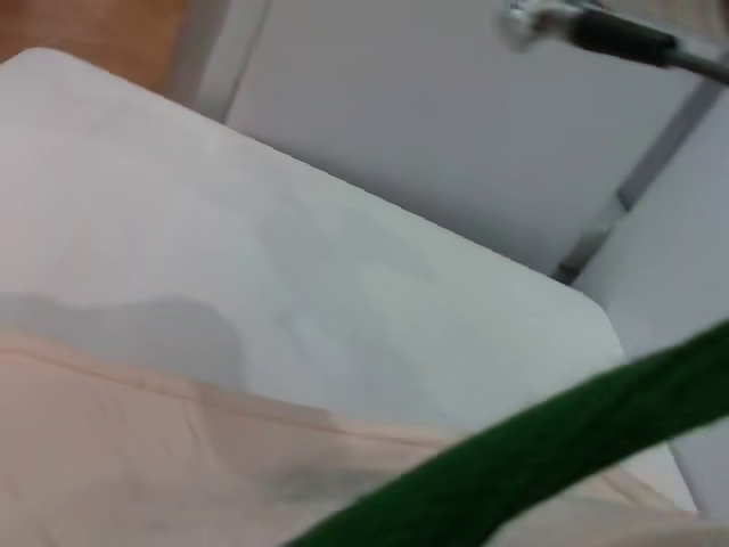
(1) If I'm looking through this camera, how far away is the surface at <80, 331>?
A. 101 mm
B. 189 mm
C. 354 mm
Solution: C. 354 mm
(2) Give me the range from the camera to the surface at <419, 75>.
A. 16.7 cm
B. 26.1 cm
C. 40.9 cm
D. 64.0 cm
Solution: D. 64.0 cm
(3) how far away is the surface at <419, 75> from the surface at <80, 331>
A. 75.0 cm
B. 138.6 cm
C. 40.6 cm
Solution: C. 40.6 cm
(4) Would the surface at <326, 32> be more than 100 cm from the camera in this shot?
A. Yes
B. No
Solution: B. No
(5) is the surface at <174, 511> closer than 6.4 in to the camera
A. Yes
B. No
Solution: B. No
